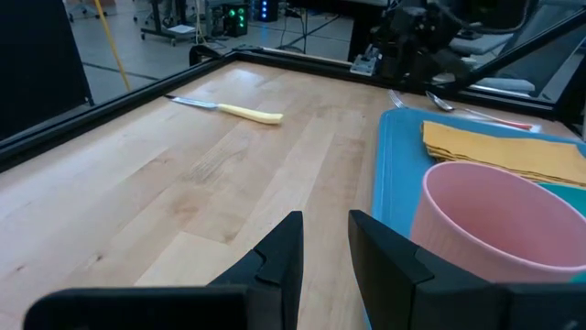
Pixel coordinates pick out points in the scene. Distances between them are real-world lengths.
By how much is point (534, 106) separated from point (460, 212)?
0.549 metres

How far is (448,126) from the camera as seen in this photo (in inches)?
18.50

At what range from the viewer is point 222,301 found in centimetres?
3.6

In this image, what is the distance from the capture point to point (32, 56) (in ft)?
5.732

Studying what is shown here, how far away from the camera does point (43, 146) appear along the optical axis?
340 millimetres

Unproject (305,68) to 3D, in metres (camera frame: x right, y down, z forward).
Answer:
(0.023, -0.234, 0.695)

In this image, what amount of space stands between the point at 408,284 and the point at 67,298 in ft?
0.188

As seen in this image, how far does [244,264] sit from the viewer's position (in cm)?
6.8

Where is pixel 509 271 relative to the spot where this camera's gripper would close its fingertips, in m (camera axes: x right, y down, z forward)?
(0.081, 0.025, 0.016)

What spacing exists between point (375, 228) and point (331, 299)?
154 millimetres

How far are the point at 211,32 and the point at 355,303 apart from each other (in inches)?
174.78

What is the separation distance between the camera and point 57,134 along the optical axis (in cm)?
35.5

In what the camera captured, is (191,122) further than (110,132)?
Yes

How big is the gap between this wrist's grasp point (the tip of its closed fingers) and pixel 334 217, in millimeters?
190

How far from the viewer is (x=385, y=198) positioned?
0.322 m

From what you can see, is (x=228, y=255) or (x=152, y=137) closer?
(x=228, y=255)

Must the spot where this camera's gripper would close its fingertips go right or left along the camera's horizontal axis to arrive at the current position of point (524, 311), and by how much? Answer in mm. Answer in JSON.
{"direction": "right", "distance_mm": 18}

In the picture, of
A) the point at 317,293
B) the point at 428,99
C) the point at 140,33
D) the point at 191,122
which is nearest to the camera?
the point at 317,293

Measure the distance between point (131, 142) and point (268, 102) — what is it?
0.237 metres

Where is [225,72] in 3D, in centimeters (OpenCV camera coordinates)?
(-15.2, -20.7, 64.4)

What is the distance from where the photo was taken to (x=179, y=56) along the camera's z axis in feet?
11.348

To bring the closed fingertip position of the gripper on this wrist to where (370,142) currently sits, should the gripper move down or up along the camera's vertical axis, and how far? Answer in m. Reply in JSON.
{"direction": "up", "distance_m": 0.057}

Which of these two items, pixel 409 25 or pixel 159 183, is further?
pixel 409 25

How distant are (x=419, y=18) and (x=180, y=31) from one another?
4.055 metres

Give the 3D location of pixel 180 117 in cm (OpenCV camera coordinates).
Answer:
(-17.3, -7.6, 44.6)

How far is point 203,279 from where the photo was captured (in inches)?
8.85

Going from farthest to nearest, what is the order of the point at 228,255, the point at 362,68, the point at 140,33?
1. the point at 140,33
2. the point at 362,68
3. the point at 228,255
